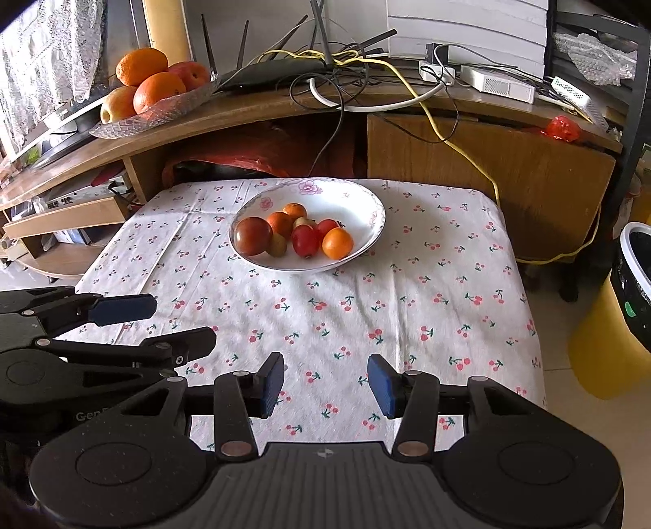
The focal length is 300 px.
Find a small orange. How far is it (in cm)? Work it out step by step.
Position in the image: (337, 241)
Endpoints: (326, 255), (348, 233)
Apparent size = sqrt((348 - 326)^2 + (255 - 233)^2) = 31 px
Actual size: about 3.2 cm
Depth = focal length * actual size / apparent size = 300 * 3.2 / 31 = 31.0 cm
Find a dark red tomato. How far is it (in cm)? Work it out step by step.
Position in the image: (306, 241)
Endpoints: (305, 225), (305, 258)
Apparent size = 258 - 225 = 33 px
Actual size: about 3.6 cm
Depth = focal length * actual size / apparent size = 300 * 3.6 / 33 = 32.7 cm
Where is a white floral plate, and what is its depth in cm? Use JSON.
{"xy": [344, 201], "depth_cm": 38.9}
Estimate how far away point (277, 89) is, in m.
0.412
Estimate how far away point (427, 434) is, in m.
0.062
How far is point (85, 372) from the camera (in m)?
0.086
